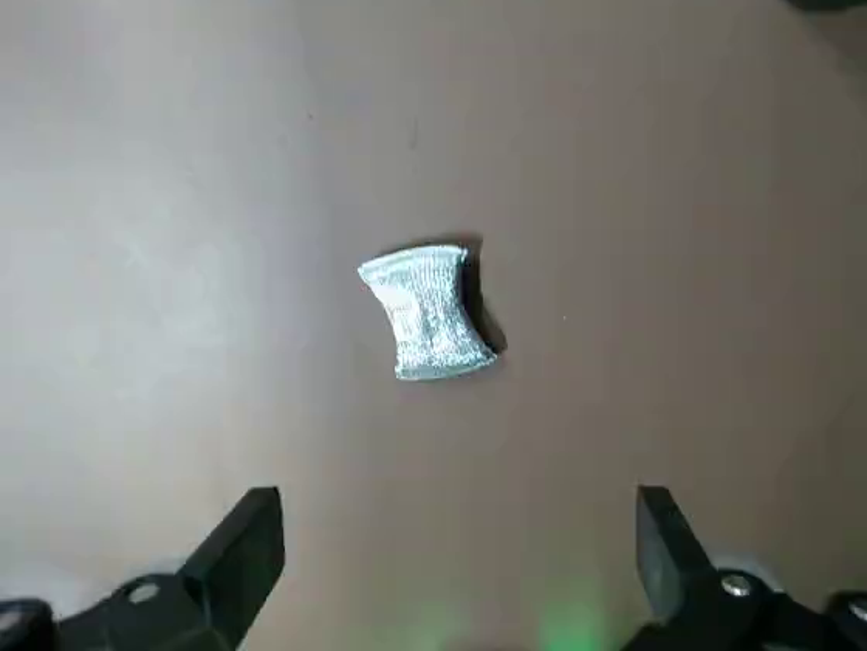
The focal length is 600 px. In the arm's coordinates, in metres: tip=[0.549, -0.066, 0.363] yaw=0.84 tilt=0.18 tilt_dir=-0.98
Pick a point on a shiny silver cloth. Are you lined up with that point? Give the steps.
Shiny silver cloth: pixel (414, 282)
Going straight down, the gripper lands at: (507, 223)
Gap right in the image ~ -0.078 m
Gap up in the image ~ -0.047 m
Image right, in the arm's axes = (cos(yaw), sin(yaw)) = (cos(0.84), sin(0.84)) = (0.667, 0.745)
Image up, in the arm's axes = (-sin(yaw), cos(yaw)) = (-0.745, 0.667)
Move = gap right * image right + gap up * image up = -0.078 * (0.667, 0.745) + (-0.047) * (-0.745, 0.667) = (-0.017, -0.089) m
New position = tip + move = (0.549, -0.066) + (-0.017, -0.089) = (0.532, -0.155) m
Length of the move = sqrt((-0.017)**2 + (-0.089)**2) = 0.091 m
Lined up (within 0.02 m)? 0.091 >= 0.02, so no
